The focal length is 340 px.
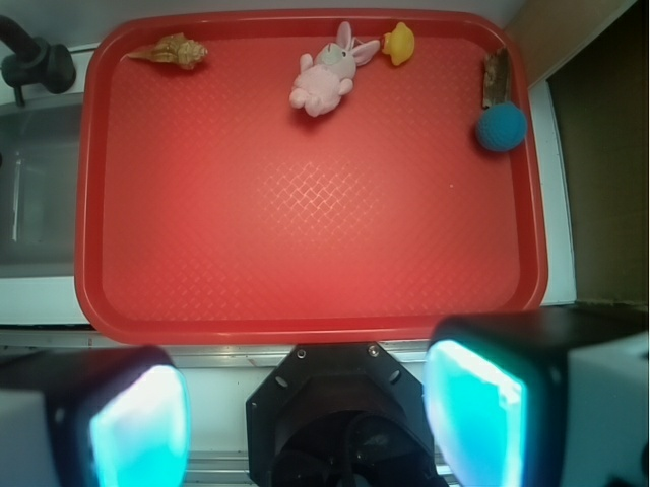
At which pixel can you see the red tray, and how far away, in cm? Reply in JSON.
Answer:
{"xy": [306, 330], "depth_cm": 28.0}

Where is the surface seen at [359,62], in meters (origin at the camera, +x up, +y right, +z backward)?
(0.174, 0.047, -0.306)

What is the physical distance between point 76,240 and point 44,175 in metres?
0.089

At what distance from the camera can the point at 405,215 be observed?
0.304 metres

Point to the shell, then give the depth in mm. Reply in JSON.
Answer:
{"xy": [171, 49], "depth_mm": 282}

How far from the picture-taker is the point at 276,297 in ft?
0.967

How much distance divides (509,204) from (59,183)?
0.428 meters

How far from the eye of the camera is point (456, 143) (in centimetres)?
31.1

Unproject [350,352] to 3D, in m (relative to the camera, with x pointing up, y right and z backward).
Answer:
(-0.085, 0.034, -0.272)

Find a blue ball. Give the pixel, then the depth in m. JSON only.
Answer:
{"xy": [502, 127], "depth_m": 0.292}

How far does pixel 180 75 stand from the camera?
0.310 metres

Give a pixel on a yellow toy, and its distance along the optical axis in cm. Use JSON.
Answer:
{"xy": [400, 43], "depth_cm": 30.4}

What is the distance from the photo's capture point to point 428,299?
29.7 centimetres

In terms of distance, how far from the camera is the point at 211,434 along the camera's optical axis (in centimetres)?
28.7

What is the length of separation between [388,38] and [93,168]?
0.976ft

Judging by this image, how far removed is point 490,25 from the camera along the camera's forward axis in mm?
313

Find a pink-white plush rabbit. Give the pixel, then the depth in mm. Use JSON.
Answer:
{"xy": [325, 77], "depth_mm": 274}

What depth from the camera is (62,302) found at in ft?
0.971

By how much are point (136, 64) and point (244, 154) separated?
0.470ft
